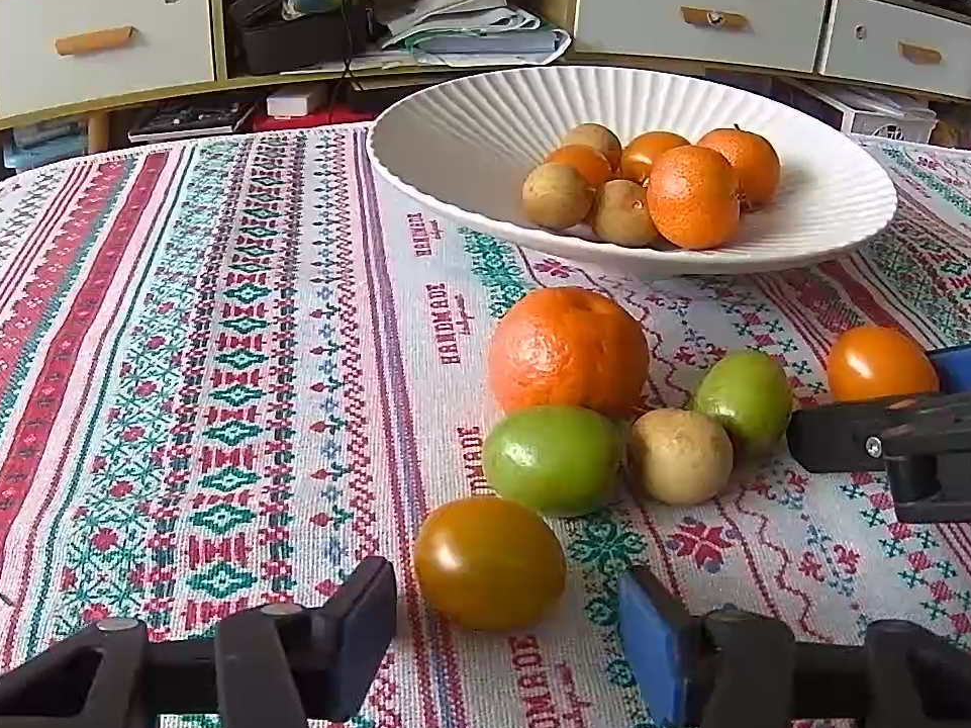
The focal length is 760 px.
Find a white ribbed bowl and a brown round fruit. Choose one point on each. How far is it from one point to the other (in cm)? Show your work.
White ribbed bowl: pixel (463, 145), depth: about 30.8 cm
Brown round fruit: pixel (558, 195), depth: about 26.1 cm
Gap across the image: about 5.2 cm
Depth gap = 30.8 - 26.1 = 4.7 cm
Distance = sqrt(gap across the image^2 + depth gap^2) = sqrt(5.2^2 + 4.7^2) = 7.0 cm
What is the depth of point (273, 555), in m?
0.171
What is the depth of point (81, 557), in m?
0.163
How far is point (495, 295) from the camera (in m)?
0.258
